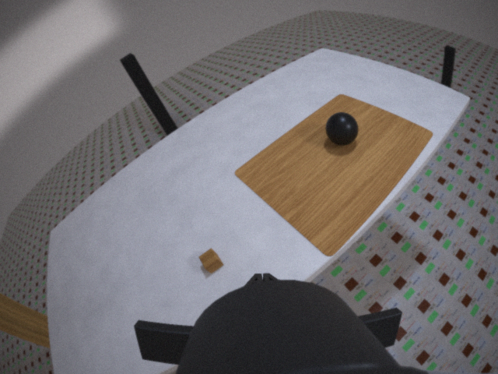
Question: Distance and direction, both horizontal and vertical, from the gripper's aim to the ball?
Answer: Right 0.174 m, up 0.173 m.

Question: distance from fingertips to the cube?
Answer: About 0.240 m.

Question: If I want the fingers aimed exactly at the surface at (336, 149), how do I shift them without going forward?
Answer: Right 0.179 m, up 0.138 m.

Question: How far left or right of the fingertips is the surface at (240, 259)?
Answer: Left 0.020 m.

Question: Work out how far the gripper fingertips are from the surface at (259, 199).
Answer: About 0.311 m.

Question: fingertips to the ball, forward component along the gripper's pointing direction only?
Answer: About 0.274 m.

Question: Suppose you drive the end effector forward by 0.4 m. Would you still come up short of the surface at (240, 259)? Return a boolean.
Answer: False

